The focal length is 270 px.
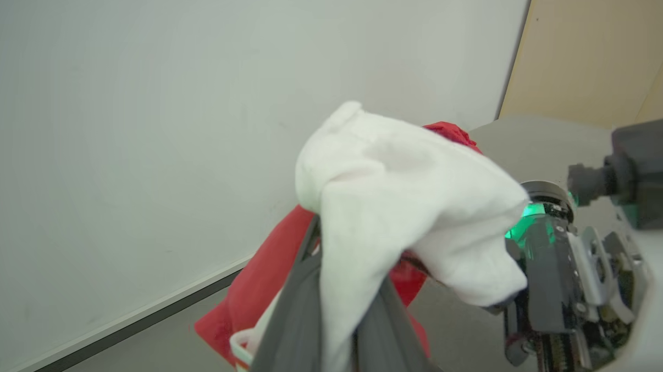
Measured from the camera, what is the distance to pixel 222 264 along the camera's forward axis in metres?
0.758

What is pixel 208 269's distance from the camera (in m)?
0.733

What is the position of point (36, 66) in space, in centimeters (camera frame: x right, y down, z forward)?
(-46.6, -19.0, 40.1)

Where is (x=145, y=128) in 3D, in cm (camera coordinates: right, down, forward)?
(-37.0, -11.6, 53.0)

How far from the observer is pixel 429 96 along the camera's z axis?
1125mm

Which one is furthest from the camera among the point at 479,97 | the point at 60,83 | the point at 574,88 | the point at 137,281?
the point at 479,97

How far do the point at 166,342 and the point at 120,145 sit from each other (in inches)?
19.54

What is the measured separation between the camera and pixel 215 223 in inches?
27.60

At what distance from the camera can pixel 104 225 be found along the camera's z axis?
21.13 inches

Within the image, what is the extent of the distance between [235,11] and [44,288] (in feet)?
2.248

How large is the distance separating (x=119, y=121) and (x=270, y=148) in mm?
334

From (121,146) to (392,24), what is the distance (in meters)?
0.806

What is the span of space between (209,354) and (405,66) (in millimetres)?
1056

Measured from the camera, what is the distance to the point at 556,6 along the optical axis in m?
1.037

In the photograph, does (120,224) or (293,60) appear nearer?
(120,224)

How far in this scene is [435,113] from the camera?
1.211 metres

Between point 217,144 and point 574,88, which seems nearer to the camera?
point 217,144

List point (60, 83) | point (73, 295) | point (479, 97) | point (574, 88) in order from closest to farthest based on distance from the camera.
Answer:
point (60, 83) < point (73, 295) < point (574, 88) < point (479, 97)

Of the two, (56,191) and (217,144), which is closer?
(56,191)

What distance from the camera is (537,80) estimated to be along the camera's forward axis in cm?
116.3

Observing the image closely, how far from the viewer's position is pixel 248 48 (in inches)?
23.73

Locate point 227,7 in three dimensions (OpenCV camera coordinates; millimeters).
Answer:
(-210, -364, 549)

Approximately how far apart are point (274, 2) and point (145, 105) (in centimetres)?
35.5
